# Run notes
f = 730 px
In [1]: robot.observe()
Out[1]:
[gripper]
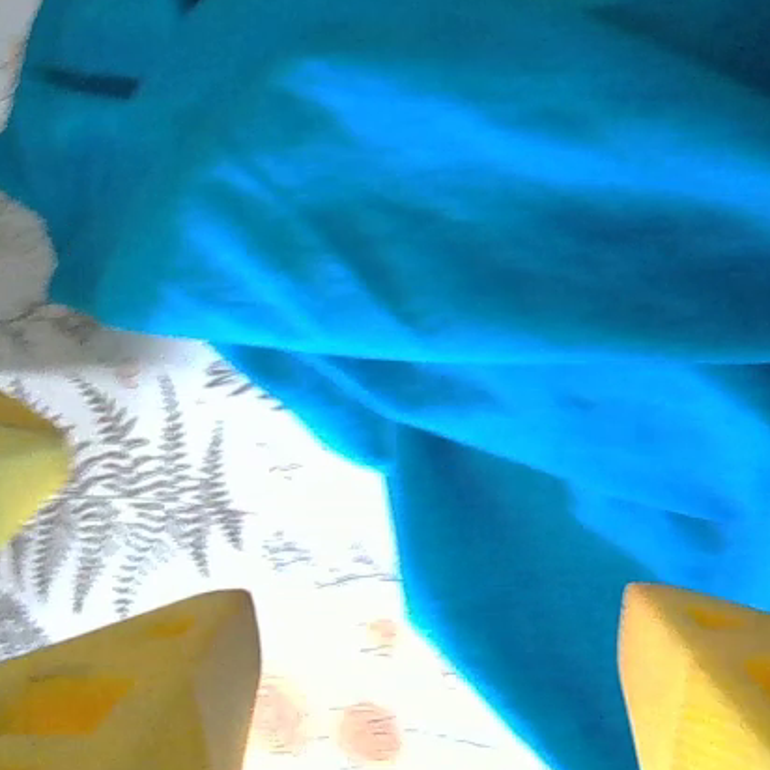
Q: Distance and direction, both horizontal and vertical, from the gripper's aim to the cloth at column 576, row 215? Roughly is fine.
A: Roughly 27 millimeters to the right and 35 millimeters up.
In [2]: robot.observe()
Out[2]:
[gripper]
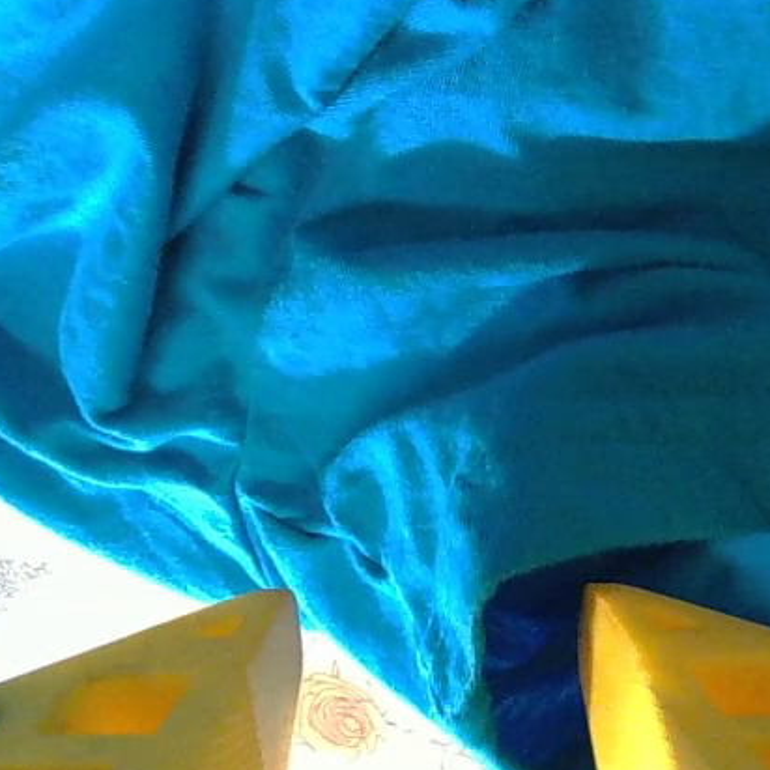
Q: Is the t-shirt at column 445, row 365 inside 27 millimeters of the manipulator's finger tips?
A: no
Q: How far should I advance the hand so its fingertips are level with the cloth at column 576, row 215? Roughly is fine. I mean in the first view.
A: Something like 67 millimeters.
